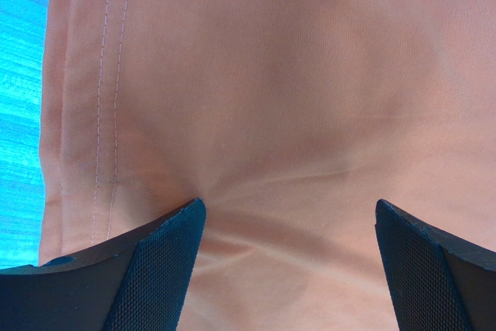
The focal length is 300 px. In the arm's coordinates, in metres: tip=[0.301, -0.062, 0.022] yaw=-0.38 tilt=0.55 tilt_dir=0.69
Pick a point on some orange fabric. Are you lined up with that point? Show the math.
Orange fabric: at (295, 109)
Where the gripper would land: (282, 194)
Gap right in the image ≈ 0.007 m
Gap up in the image ≈ 0.046 m
Image right, in the arm's axes = (cos(yaw), sin(yaw)) = (cos(-0.38), sin(-0.38)) = (0.929, -0.371)
Image up, in the arm's axes = (-sin(yaw), cos(yaw)) = (0.371, 0.929)
Move = gap right × image right + gap up × image up = 0.007 × (0.929, -0.371) + 0.046 × (0.371, 0.929) = (0.024, 0.040) m
Goal = tip + move = (0.301, -0.062) + (0.024, 0.040) = (0.325, -0.022) m
Length of the move = √(0.024² + 0.040²) = 0.047 m
Lined up (within 0.02 m)? 0.047 ≥ 0.02, so no
